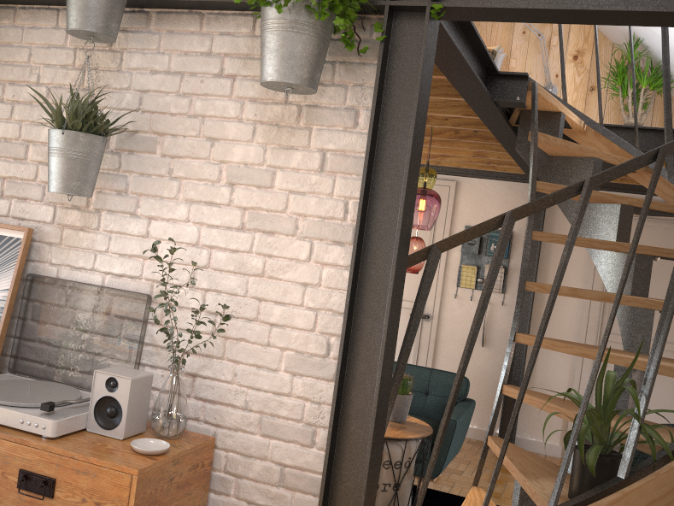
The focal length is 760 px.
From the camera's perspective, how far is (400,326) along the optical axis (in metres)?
7.14

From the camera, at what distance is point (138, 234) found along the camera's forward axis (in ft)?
8.52

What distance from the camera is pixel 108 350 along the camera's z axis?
2595 millimetres

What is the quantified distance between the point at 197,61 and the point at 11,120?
0.80 metres

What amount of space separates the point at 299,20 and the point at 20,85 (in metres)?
1.25

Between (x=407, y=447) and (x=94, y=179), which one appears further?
(x=407, y=447)

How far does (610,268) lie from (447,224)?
11.3 feet

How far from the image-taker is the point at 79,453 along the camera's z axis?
6.94ft

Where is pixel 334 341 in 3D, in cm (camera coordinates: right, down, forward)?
(-1, 27, 235)

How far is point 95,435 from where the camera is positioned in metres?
2.30

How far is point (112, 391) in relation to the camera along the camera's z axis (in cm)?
230

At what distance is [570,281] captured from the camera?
21.8ft

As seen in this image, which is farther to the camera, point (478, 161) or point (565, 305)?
point (565, 305)

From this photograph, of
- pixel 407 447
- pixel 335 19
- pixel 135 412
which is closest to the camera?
pixel 335 19

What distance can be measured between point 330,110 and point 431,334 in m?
4.88

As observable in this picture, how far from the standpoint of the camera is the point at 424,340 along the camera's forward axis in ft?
23.1

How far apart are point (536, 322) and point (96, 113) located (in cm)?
511

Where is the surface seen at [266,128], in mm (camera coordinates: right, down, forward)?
(-227, -403, 2445)

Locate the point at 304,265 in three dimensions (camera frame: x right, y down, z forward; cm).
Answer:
(-10, 4, 239)

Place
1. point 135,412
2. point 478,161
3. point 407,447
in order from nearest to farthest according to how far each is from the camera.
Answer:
point 135,412
point 407,447
point 478,161

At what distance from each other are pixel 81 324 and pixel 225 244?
24.1 inches

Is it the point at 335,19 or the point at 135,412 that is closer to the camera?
the point at 335,19

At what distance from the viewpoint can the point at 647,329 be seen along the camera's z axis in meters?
3.14
